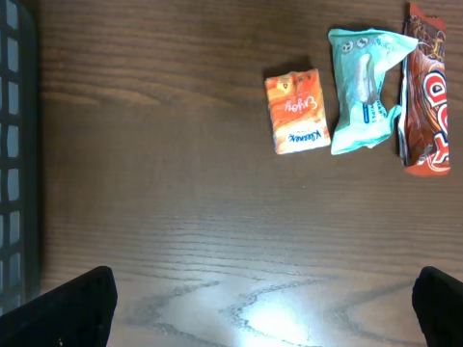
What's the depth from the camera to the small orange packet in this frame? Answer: Roughly 29.5 cm
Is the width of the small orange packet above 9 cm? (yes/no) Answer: No
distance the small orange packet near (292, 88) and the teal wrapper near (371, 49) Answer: Roughly 7.9 cm
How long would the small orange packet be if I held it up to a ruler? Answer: Roughly 7.4 cm
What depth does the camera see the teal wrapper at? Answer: Roughly 28.4 cm
